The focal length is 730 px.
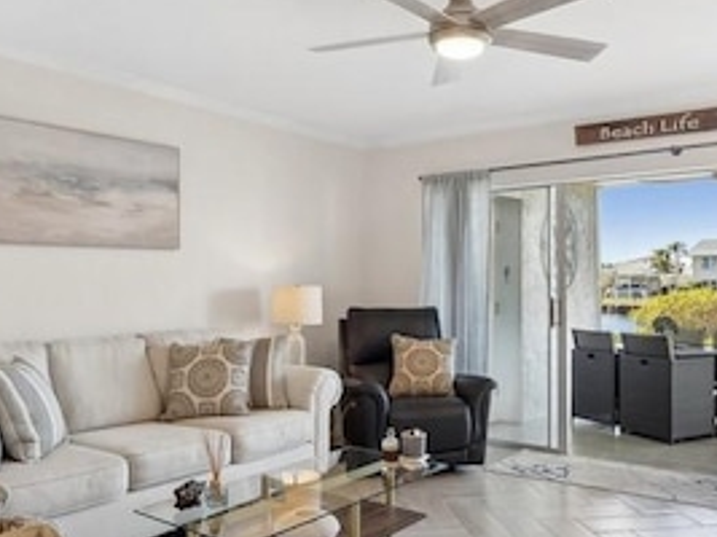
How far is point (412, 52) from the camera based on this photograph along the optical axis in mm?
3824

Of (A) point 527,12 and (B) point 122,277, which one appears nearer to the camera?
(A) point 527,12

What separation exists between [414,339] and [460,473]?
1012 millimetres

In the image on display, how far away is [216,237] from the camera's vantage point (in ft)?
16.0

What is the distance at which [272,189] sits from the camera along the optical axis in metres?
5.31

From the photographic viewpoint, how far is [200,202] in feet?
15.6

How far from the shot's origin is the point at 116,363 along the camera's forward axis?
3.92 m

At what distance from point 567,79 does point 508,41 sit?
5.35ft

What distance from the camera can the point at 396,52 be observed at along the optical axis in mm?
3827

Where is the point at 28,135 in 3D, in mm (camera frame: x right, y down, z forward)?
(-1685, -673, 3841)

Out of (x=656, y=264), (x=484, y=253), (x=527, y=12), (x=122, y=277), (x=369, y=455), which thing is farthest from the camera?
(x=656, y=264)

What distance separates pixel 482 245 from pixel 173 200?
2291mm

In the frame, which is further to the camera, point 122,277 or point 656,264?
point 656,264

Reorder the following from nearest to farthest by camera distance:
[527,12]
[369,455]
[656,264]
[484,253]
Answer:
1. [527,12]
2. [369,455]
3. [484,253]
4. [656,264]

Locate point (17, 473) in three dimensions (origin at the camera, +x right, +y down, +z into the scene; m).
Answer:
(-1.31, 0.80, 2.85)

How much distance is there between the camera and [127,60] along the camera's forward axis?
4.01 m

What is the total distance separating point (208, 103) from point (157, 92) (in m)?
0.39

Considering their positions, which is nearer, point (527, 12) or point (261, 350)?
point (527, 12)

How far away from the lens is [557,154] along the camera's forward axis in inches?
203

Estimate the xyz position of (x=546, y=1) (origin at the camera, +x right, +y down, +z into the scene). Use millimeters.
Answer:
(626, -879, 2446)

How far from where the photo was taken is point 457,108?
508 centimetres

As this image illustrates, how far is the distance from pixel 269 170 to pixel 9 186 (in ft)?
6.29

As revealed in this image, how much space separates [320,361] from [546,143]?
93.0 inches
